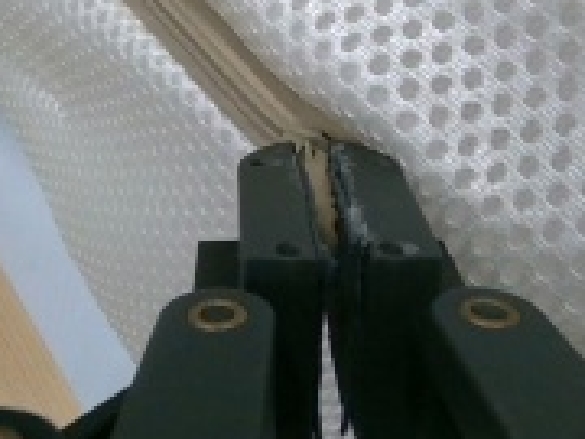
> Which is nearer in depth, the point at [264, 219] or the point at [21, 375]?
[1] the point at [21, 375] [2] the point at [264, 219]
2
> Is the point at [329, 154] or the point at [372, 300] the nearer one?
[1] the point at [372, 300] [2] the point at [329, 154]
1
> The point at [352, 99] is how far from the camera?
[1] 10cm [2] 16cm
1
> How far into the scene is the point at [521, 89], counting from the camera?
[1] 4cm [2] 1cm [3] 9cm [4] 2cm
3
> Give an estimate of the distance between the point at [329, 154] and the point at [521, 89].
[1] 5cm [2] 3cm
2
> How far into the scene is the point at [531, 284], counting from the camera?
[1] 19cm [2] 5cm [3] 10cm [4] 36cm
3
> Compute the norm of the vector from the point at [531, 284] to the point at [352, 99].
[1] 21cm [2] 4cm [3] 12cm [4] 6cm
2
